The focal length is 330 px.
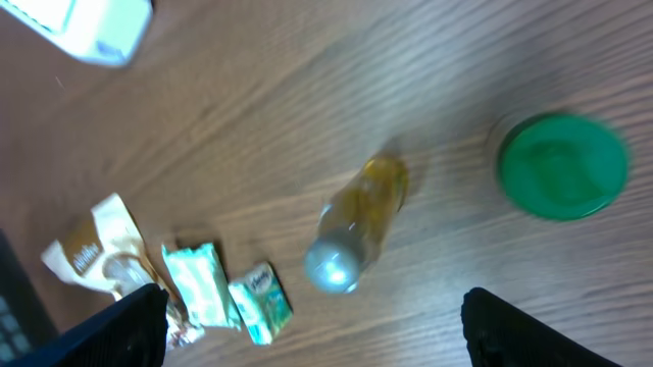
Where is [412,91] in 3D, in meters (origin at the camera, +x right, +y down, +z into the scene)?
(0.078, -0.080, 0.290)

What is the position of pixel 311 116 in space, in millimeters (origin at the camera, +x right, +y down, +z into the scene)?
(-12, -65, 328)

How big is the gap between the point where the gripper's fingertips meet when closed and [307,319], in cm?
32.6

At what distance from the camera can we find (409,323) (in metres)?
0.35

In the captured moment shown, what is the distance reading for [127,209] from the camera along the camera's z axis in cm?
44.7

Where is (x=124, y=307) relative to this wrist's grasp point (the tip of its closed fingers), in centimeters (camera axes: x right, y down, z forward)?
(-4.6, -0.6, -1.8)

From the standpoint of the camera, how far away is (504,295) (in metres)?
0.31

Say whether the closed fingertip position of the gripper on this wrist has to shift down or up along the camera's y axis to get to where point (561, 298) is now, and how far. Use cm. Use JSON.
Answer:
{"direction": "down", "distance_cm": 6.8}

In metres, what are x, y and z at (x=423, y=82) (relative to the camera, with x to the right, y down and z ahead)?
(0.087, -0.087, 0.286)

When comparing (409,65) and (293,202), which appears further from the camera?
(293,202)

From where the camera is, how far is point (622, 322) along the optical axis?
279 mm

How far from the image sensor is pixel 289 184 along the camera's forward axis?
35.6cm

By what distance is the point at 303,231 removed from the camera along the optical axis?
365 mm

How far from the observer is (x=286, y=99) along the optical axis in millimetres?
333

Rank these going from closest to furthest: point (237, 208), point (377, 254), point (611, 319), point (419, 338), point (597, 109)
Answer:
point (377, 254)
point (597, 109)
point (611, 319)
point (419, 338)
point (237, 208)

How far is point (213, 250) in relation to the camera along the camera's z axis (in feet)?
1.28

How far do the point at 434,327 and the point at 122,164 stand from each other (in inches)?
16.81

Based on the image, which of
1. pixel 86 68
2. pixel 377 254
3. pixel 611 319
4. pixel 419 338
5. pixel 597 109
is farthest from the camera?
pixel 86 68

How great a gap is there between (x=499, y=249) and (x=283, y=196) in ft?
0.72

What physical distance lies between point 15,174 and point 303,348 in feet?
1.72

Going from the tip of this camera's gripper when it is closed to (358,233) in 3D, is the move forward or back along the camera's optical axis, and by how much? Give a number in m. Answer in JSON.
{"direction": "forward", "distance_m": 0.090}

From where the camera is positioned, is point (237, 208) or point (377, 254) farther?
point (237, 208)

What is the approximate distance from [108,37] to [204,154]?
0.15 meters

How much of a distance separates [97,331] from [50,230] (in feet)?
1.99

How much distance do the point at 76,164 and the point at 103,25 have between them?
0.761 feet

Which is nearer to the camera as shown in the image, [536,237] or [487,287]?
[536,237]

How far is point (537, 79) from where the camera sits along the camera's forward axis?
0.26m
